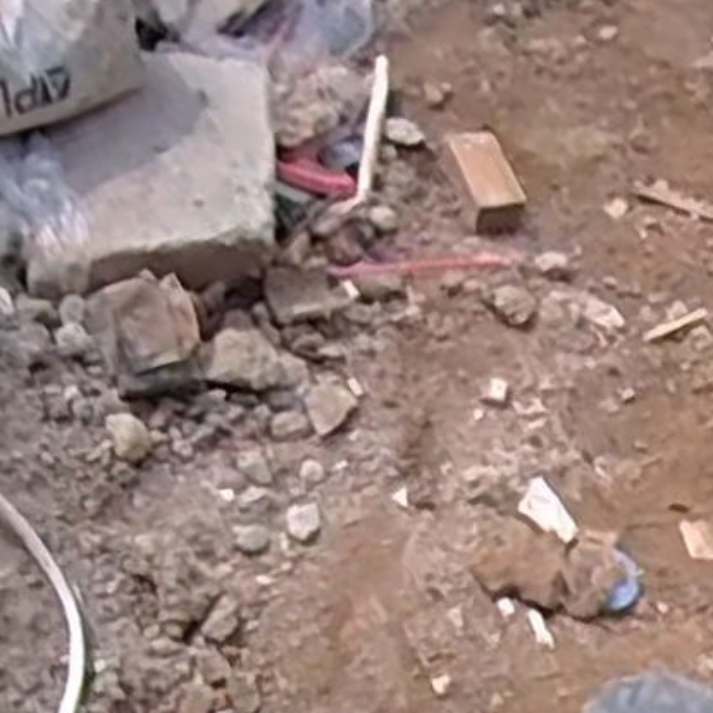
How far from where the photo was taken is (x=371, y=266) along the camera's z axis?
1134 millimetres

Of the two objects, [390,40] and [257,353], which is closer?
[257,353]

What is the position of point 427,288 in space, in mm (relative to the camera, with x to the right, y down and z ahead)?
(64, -61, 1154)

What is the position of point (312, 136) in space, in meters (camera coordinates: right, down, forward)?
(-0.043, -0.208, 1.205)

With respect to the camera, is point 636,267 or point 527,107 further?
point 527,107

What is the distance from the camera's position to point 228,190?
1033mm

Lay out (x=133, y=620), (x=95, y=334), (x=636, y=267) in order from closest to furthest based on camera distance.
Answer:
1. (x=133, y=620)
2. (x=95, y=334)
3. (x=636, y=267)

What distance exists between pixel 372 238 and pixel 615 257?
24.6 cm

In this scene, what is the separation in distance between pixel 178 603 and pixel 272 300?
28.6cm

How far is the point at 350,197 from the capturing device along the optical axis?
1.177 m

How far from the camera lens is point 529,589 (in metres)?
0.932

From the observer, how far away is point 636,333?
3.814 feet

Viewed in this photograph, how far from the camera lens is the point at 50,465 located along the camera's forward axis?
0.888 m

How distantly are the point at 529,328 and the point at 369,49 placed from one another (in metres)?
0.398

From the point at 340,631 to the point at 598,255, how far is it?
0.504 meters

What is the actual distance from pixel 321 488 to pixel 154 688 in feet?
0.686

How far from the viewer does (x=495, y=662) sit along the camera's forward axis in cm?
89.7

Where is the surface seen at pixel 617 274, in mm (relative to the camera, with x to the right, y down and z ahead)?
(247, -76, 1211)

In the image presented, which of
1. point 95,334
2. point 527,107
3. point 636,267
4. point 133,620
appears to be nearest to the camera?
point 133,620

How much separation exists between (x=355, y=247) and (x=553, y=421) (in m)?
0.237

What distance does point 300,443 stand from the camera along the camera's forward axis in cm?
99.2

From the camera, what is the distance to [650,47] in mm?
1427
